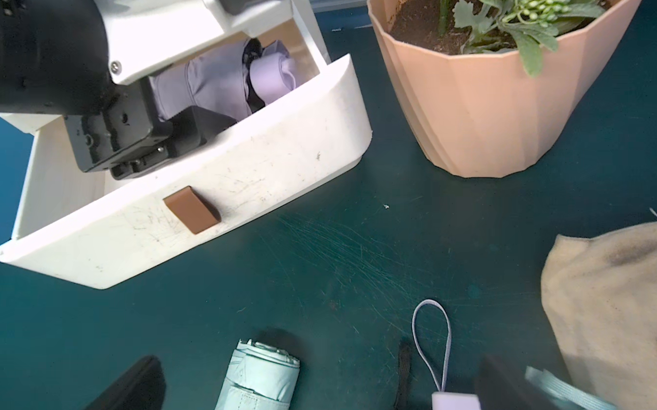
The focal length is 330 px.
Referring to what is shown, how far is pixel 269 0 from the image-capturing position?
0.161 meters

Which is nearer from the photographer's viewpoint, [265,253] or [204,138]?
[204,138]

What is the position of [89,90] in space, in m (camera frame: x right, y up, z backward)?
(-0.118, 0.053, -0.156)

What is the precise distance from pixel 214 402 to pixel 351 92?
32.9 centimetres

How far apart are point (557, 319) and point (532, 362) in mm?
41

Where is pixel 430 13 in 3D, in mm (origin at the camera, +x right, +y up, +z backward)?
(102, 181, -335)

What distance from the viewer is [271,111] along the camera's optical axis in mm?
196

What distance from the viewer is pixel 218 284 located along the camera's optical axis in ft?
1.377

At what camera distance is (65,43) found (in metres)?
0.138

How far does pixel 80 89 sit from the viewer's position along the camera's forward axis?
0.152 meters

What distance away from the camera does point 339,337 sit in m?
0.346

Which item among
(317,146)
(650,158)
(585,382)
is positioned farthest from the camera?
(650,158)

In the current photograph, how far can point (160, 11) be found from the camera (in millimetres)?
159

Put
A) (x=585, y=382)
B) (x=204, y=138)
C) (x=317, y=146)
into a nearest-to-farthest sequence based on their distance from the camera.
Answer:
(x=204, y=138) < (x=317, y=146) < (x=585, y=382)

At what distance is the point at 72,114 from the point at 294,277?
0.275 meters

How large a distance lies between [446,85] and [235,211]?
0.182 meters

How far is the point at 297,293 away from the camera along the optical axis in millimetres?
381

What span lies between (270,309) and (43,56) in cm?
30.7

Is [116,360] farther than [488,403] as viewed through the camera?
Yes

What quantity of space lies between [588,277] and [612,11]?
19.6 centimetres

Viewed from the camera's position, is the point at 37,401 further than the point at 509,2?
Yes

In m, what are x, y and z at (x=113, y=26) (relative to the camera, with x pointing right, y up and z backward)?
(-0.106, 0.082, -0.155)

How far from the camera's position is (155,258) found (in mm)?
266
